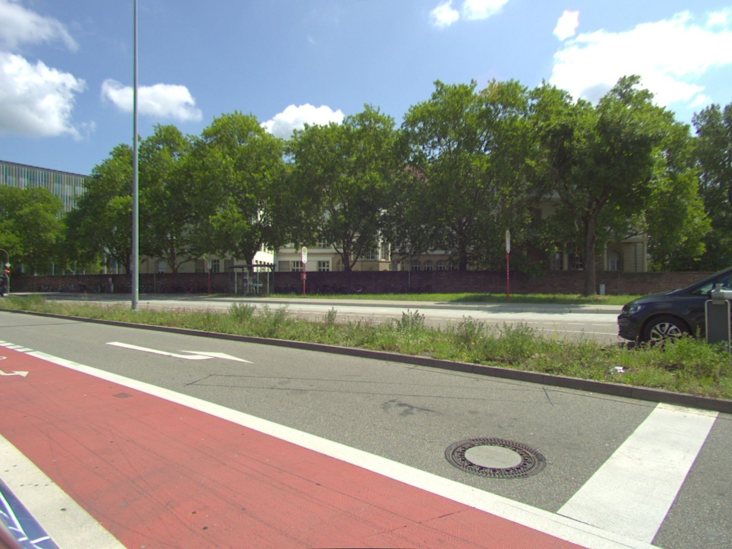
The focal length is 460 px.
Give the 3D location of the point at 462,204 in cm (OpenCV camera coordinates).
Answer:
(746, -525, 3529)

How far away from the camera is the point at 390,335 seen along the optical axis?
852cm

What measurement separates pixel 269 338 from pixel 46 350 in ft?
15.1

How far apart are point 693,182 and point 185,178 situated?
4585 centimetres

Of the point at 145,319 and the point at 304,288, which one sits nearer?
the point at 145,319

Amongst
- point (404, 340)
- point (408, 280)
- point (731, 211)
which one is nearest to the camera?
point (404, 340)

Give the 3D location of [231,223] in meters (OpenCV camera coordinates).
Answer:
(-12.43, -4.60, 42.05)

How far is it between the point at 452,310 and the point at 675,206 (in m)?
26.9

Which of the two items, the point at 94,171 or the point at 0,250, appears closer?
the point at 94,171

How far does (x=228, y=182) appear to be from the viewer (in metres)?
41.7

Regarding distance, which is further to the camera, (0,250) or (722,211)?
(0,250)

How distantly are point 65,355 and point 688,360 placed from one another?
10.6m

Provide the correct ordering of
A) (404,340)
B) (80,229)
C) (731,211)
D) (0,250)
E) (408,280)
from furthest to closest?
(0,250)
(731,211)
(80,229)
(408,280)
(404,340)

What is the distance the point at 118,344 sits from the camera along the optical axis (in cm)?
1013

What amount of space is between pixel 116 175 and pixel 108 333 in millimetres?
38118

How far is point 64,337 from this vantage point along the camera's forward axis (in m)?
11.6

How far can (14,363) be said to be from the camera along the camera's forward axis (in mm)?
8021

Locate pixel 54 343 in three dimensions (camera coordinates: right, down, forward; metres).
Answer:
(-7.23, 1.55, 10.57)

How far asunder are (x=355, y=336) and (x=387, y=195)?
1194 inches

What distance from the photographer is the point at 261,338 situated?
9705mm

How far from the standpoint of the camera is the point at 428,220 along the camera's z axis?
123ft

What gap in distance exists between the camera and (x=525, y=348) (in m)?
6.93

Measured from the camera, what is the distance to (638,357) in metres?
6.32
